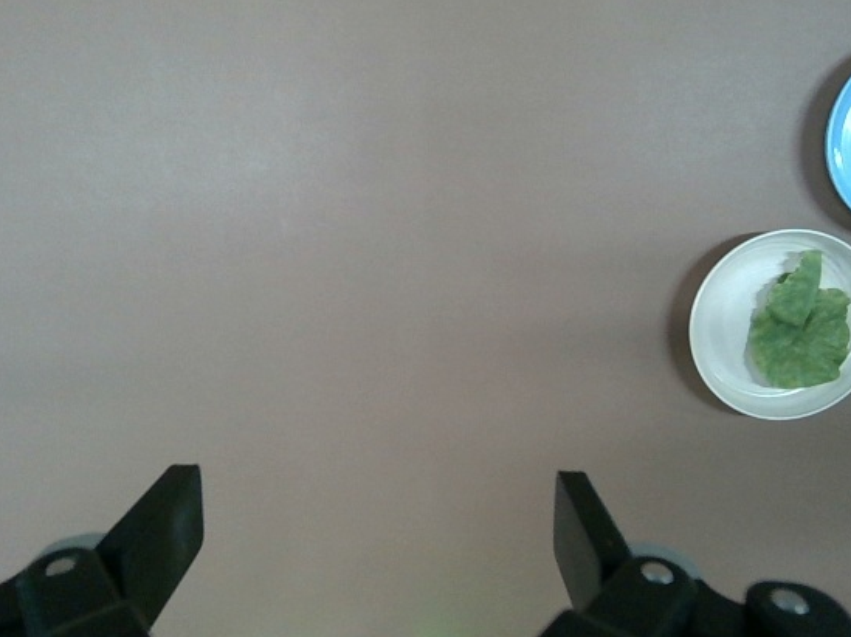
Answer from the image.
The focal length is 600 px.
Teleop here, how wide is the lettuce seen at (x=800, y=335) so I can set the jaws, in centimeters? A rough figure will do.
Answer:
9 cm
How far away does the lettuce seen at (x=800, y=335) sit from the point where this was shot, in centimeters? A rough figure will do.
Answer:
61 cm
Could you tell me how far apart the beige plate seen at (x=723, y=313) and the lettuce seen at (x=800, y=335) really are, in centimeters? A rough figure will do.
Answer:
8 cm
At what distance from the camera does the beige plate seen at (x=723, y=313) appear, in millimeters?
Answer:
617 mm
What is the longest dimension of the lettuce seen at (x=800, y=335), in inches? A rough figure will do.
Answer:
5 in
